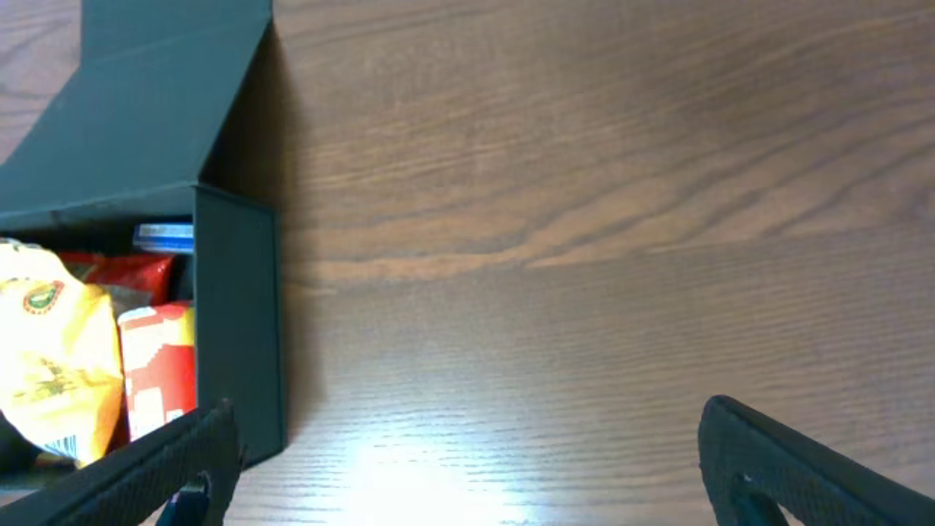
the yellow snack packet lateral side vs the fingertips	Left.
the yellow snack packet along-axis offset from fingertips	185 mm.
